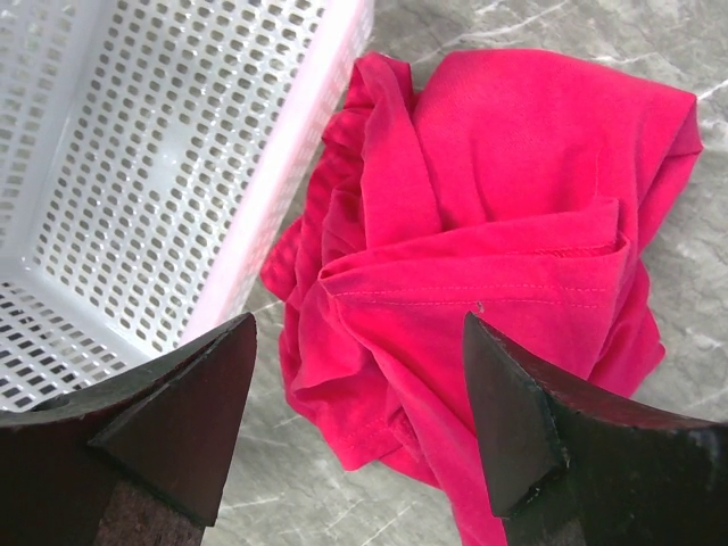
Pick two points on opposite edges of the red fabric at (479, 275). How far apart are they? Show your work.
Real size ≈ 23.8 cm
Endpoints: (393, 467), (576, 60)
Apparent size = √((576 − 393)² + (467 − 60)²) = 446 px
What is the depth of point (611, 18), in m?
0.227
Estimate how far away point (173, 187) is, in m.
0.311
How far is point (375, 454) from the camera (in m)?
0.269
